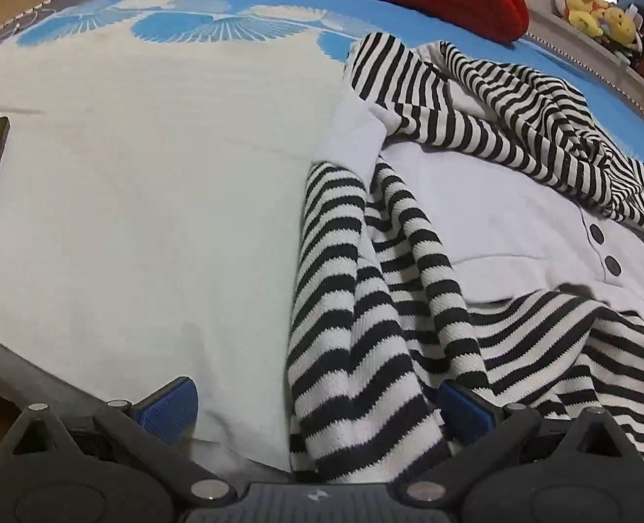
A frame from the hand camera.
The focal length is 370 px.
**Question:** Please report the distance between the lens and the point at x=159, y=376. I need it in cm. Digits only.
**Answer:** 15.3

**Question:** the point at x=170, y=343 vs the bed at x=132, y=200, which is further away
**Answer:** bed at x=132, y=200

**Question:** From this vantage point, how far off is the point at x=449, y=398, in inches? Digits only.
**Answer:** 5.0

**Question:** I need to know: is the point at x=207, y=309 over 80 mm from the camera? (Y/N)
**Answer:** Y.

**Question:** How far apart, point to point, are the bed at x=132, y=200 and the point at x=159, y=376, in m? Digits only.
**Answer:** 0.122

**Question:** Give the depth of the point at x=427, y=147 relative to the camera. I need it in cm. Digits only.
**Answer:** 29.1

